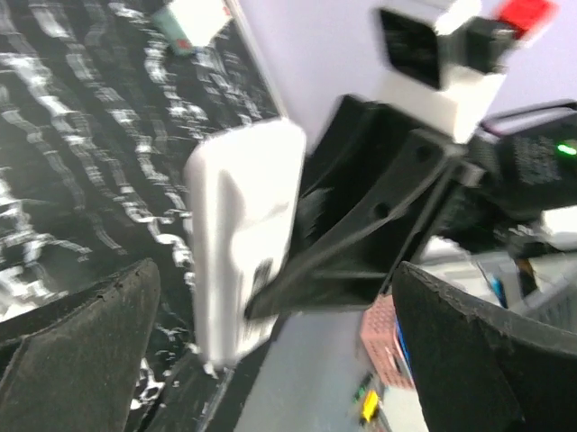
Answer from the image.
lens-to-surface at <562, 130> distance:
213 millimetres.
lens-to-surface at <393, 368> distance:
894 millimetres.
nearer of the surface at <81, 287> and the surface at <535, 193>:
The surface at <535, 193>.
estimated depth of the surface at <354, 124>:
204 millimetres.
estimated depth of the surface at <22, 42>:
330 millimetres.
camera-to-surface at <337, 319> distance:
796 millimetres.
d(the surface at <354, 124>, the surface at <535, 193>):
114 millimetres.
